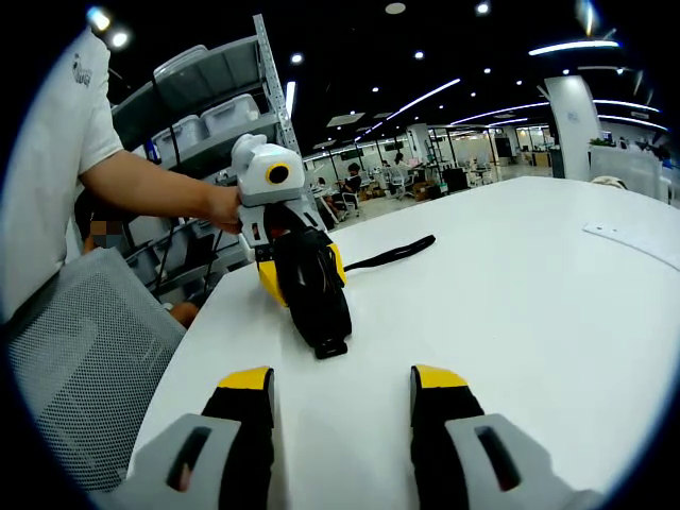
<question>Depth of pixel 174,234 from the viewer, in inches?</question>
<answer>41.0</answer>
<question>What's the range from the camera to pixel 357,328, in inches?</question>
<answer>7.2</answer>
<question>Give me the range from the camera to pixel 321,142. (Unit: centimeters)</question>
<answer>517.3</answer>
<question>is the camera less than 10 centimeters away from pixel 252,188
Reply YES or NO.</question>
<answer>NO</answer>
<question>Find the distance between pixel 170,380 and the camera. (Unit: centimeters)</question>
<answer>15.9</answer>
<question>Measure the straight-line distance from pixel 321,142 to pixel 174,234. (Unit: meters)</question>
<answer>5.076</answer>
